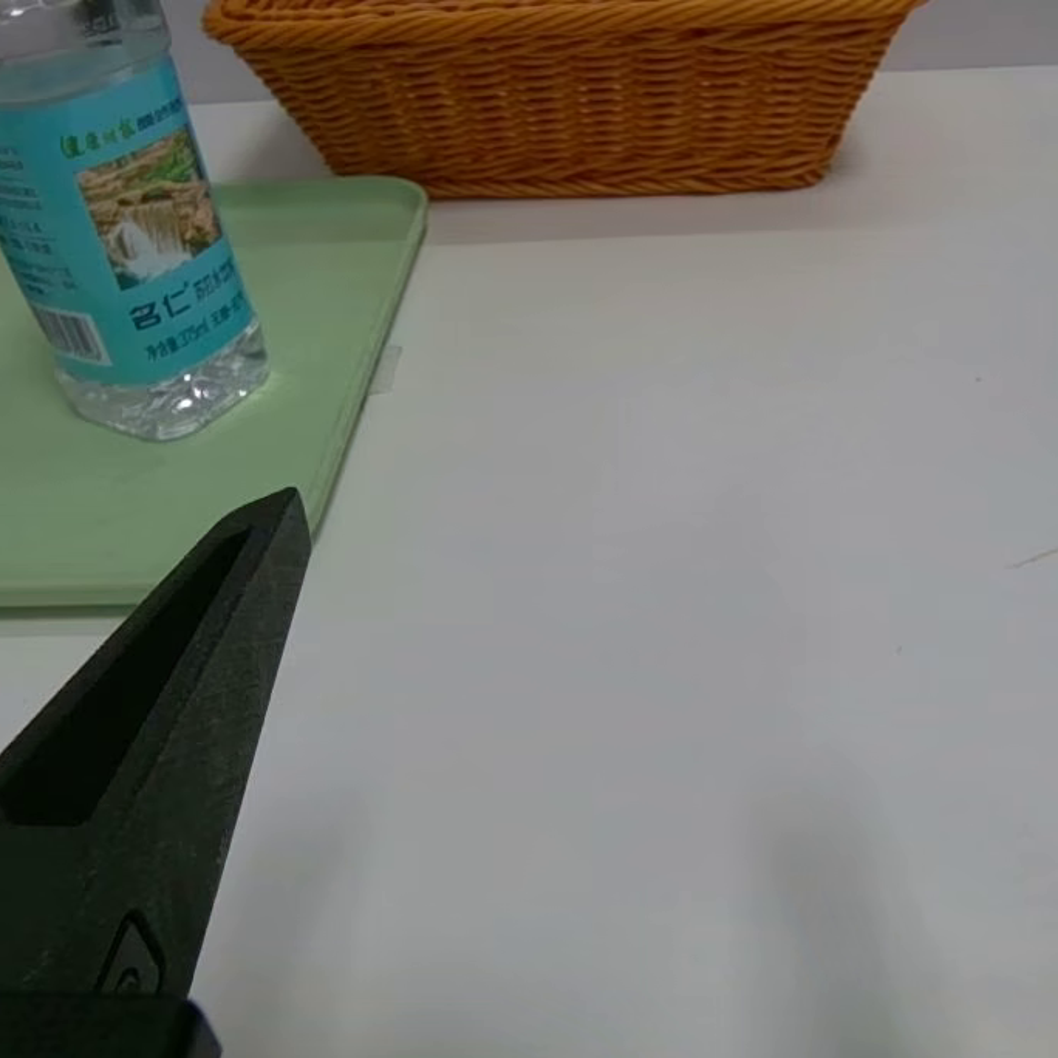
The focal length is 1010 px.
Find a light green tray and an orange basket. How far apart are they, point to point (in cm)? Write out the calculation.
Light green tray: pixel (5, 508), depth ≈ 30.1 cm
Orange basket: pixel (492, 98), depth ≈ 41.1 cm
Difference in the image plane ≈ 22.1 cm
Depth difference = 41.1 − 30.1 = 11.0 cm
Total distance = √(difference in the image plane² + depth difference²) = √(22.1² + 11.0²) = 24.7 cm
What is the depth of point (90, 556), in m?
0.283
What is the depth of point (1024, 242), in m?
0.399
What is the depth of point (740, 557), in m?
0.270
